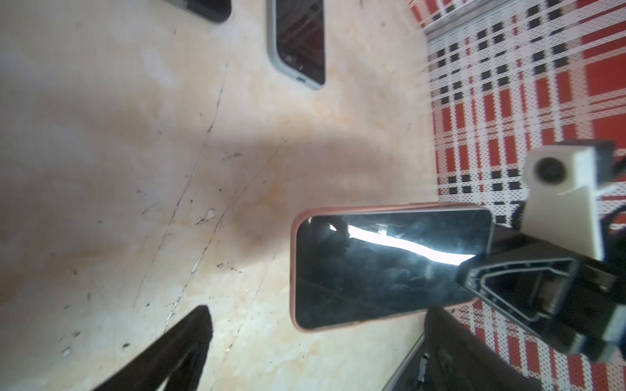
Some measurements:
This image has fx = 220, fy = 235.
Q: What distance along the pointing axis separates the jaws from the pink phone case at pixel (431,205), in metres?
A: 0.066 metres.
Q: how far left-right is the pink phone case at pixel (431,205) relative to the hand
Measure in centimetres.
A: Right: 7.8 centimetres.
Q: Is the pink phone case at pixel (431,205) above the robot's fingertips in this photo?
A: Yes.
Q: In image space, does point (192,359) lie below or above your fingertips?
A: Below.
